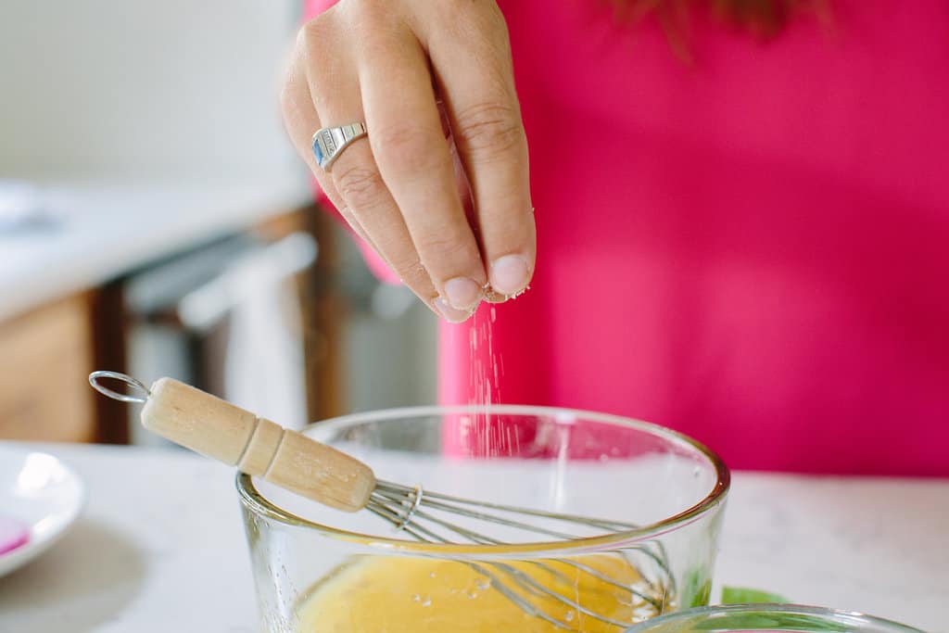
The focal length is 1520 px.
the wire hanging loop depth value: 503 millimetres
the glass bowl rim @ column 505, row 549 camera distance: 452 millimetres
nearer the camera, the point at column 256, row 512 or the point at column 892, row 501: the point at column 256, row 512
farther item, the whisk wooden handle vs the point at column 891, row 493: the point at column 891, row 493
the point at column 479, row 60 camera distance: 536 millimetres
3D distance between the whisk wooden handle @ column 258, row 446 and the wire hanging loop @ column 120, row 379: 50 millimetres
